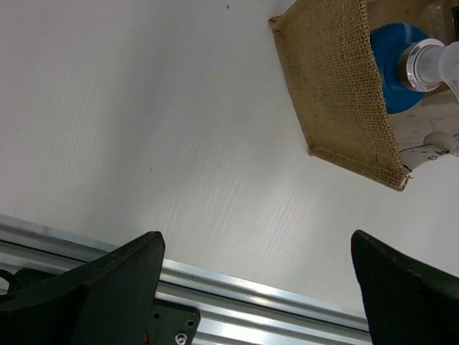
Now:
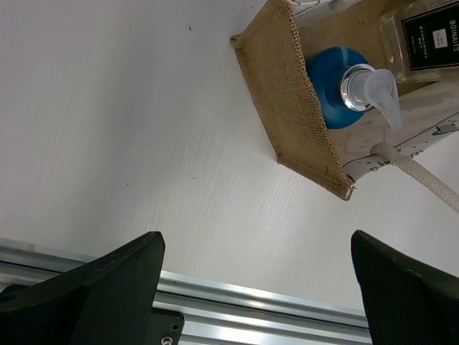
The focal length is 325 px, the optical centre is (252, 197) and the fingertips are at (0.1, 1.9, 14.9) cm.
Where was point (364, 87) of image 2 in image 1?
[439, 62]
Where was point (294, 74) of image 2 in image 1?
[353, 48]
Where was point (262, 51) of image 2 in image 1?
[309, 30]
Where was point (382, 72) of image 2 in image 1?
out of view
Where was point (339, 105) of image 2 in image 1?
[397, 87]
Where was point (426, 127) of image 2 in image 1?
out of view
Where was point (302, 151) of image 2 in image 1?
[344, 140]
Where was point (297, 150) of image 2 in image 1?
[337, 138]
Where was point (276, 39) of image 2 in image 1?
[332, 12]
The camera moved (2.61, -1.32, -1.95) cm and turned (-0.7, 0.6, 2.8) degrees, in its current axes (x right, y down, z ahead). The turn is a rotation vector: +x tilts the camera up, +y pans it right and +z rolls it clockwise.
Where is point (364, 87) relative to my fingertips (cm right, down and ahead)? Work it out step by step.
In image 1: (439, 62)
Lens distortion: small
With the camera's turn undone = (439, 62) rotated by (0.7, -0.6, -2.8) degrees = (429, 49)
Parallax in x = 429 − 364 = 65 px
Pixels from centre = 429 − 252 = 177 px
Depth = (focal length × move right − pixels from centre × move ahead) ÷ parallax = (325 × 2.61 − 177 × (-1.95)) ÷ 65 = (848.25 − (-345.15)) ÷ 65 = 1193.4 ÷ 65 = 18.4 cm
Right of the camera = (x − centre x) × depth ÷ focal length = (364 − 252) × 18.4 ÷ 325 = 6.3 cm
Down from the camera = (y − centre y) × depth ÷ focal length = (87 − 197) × 18.4 ÷ 325 = -6.2 cm
Offset = (right, down, depth) − fingertips = (6.3, -6.2, 18.4) − (0.1, 1.9, 14.9) = (6.2, -8.1, 3.5) cm
If I closed now, would that point be between the fingertips? no
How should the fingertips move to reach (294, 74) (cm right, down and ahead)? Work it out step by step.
In image 1: (353, 48)
Lens distortion: small
With the camera's turn undone = (353, 48) rotated by (0.7, -0.6, -2.8) degrees = (342, 39)
Parallax in x = 342 − 294 = 48 px
Pixels from centre = 342 − 252 = 90 px
Depth = (focal length × move right − pixels from centre × move ahead) ÷ parallax = (325 × 2.61 − 90 × (-1.95)) ÷ 48 = (848.25 − (-175.5)) ÷ 48 = 1023.75 ÷ 48 = 21.3 cm
Right of the camera = (x − centre x) × depth ÷ focal length = (294 − 252) × 21.3 ÷ 325 = 2.8 cm
Down from the camera = (y − centre y) × depth ÷ focal length = (74 − 197) × 21.3 ÷ 325 = -8.1 cm
Offset = (right, down, depth) − fingertips = (2.8, -8.1, 21.3) − (0.1, 1.9, 14.9) = (2.7, -10.0, 6.4) cm
If I closed now, would that point be between the fingertips? no
